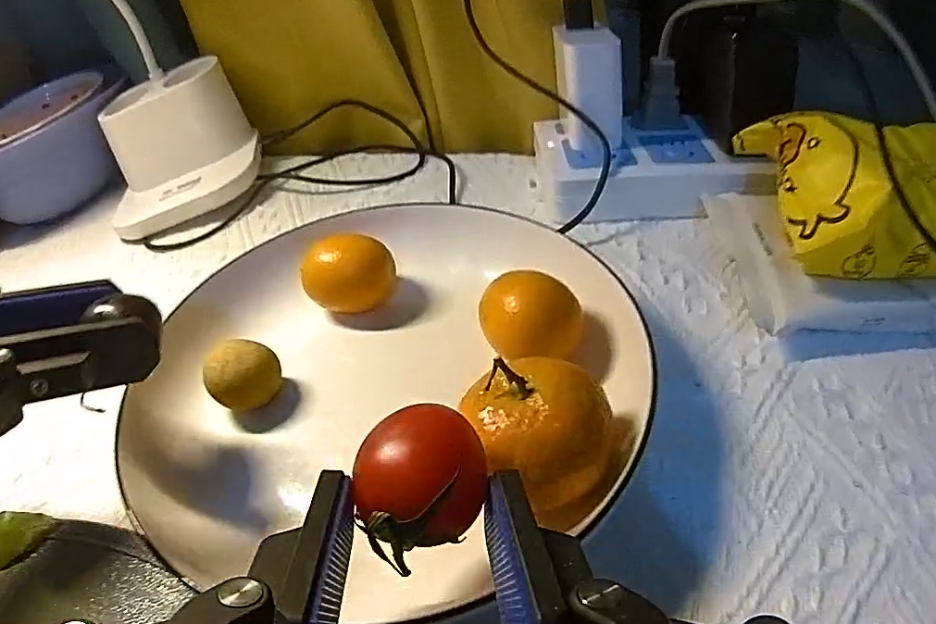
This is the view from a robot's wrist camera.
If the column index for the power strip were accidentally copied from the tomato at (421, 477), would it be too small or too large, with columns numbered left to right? too small
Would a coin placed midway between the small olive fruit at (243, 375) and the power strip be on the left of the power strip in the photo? yes
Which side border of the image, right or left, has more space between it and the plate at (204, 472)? right
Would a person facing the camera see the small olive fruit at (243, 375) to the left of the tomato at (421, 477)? no
